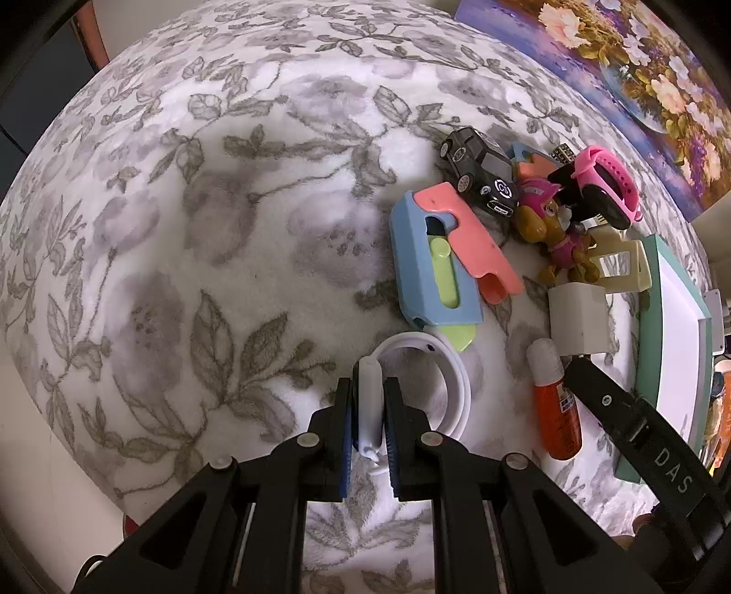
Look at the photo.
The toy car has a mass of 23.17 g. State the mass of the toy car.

The toy car has a mass of 23.17 g.

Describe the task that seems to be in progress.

The gripper seems to be picking up or placing a white ring-shaped object on a cloth-covered table.

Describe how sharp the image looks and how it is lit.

The image is fairly sharp, with soft, even lighting and slightly darkened corners.

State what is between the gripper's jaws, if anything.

Part of a white, ring-shaped object is between the jaws.

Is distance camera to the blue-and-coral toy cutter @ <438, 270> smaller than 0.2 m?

Yes.

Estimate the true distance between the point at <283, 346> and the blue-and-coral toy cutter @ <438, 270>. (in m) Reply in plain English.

A straight line from the point at <283, 346> to the blue-and-coral toy cutter @ <438, 270> would be 0.077 m long.

